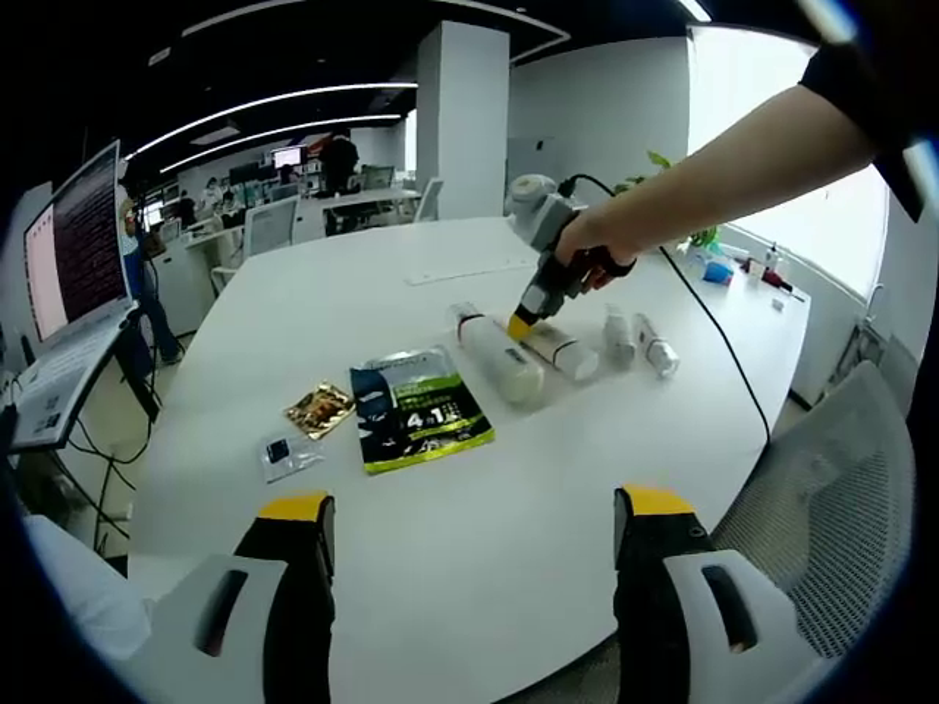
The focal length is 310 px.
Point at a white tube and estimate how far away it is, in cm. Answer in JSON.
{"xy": [517, 377], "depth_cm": 29.2}
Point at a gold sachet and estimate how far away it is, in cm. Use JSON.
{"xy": [327, 404], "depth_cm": 29.6}
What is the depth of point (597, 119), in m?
2.27
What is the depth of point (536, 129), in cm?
301.5
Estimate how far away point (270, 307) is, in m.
0.49
